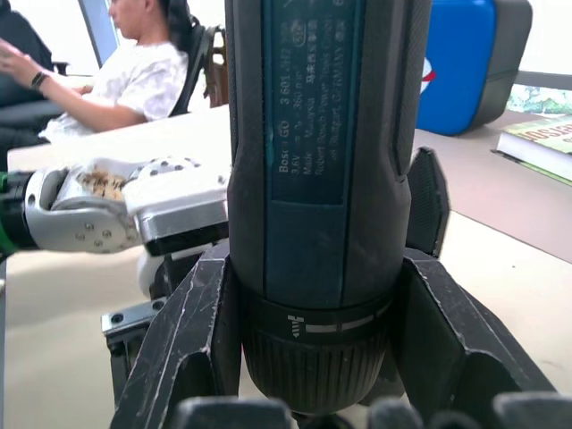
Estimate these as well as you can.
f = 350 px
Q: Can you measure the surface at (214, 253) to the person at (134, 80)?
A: About 48.7 in.
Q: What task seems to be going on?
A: Gripping a handheld power tool.
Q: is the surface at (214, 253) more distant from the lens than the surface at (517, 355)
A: yes
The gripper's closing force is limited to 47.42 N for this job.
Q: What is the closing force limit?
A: The closing force limit is 47.42 N.
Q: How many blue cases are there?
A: There is one blue case.
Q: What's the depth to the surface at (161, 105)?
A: About 45.8 in.
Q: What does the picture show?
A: A black gripper holds a dark Bosch tool above a light table, with another robot arm, a blue case, a book and someone in a white shirt behind it.
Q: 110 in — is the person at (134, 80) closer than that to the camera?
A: yes
